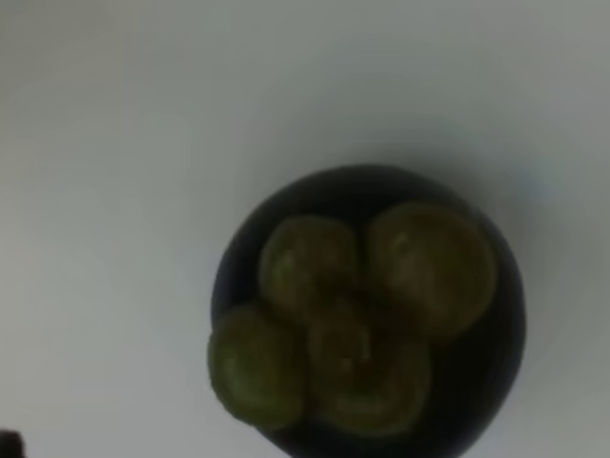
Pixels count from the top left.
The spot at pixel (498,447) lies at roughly 240 mm from the camera.
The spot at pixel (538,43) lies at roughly 223 mm from the camera.
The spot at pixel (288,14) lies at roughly 225 mm from the camera.
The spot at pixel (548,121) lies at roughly 226 mm from the camera.
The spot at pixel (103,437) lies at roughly 249 mm from the camera.
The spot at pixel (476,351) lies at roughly 190 mm from the camera.
